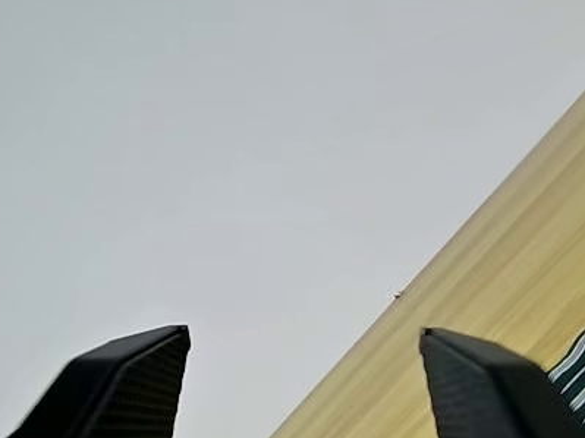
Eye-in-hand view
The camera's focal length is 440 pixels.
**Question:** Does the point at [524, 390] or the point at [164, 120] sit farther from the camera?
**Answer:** The point at [164, 120], it's more distant.

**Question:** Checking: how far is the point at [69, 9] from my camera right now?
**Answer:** Approximately 73 centimetres.

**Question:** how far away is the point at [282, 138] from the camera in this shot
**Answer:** I'd say 71 centimetres.

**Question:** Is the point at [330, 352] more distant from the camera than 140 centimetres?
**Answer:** No

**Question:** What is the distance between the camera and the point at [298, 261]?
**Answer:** Close to 71 centimetres.

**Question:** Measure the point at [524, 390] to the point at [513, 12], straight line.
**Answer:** Just about 75 centimetres.

